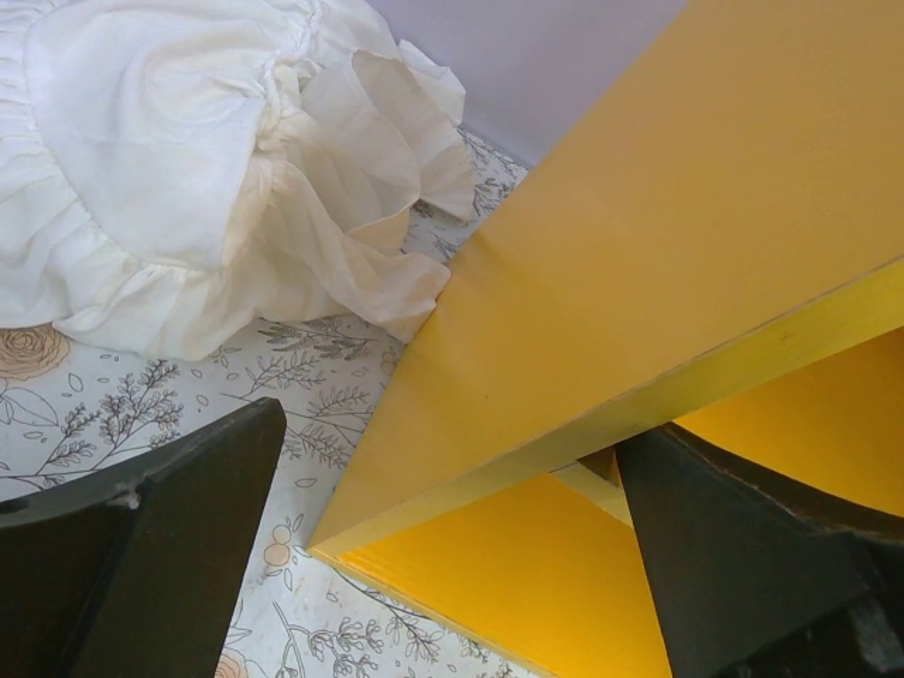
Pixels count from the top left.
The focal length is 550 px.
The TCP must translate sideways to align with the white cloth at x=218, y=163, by 99 millimetres left.
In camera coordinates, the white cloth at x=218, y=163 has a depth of 236 millimetres.
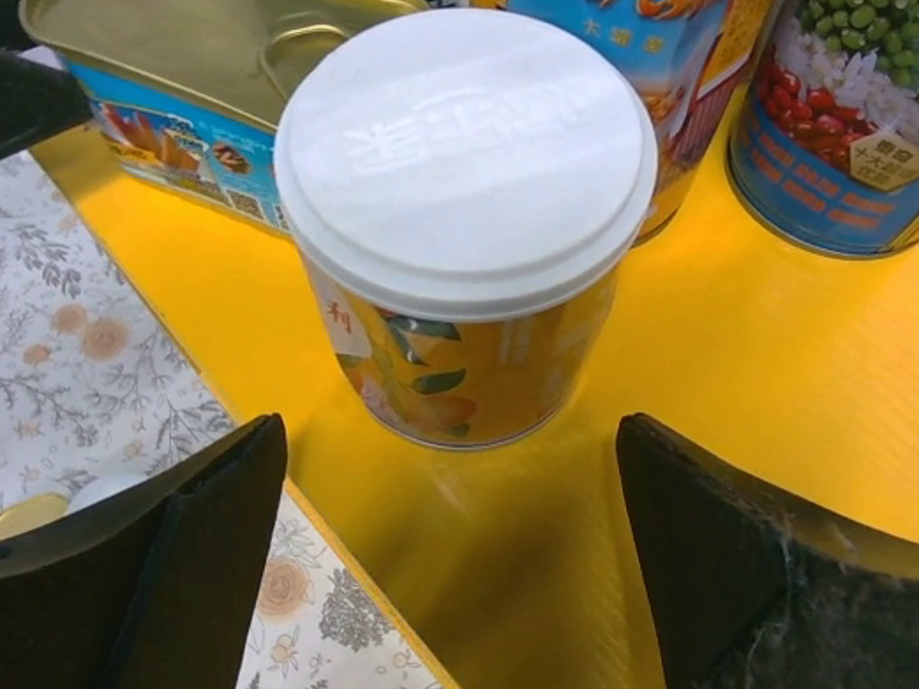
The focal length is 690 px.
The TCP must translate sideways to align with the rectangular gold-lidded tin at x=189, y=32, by 64 millimetres left.
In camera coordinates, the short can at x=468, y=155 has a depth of 113 millimetres.
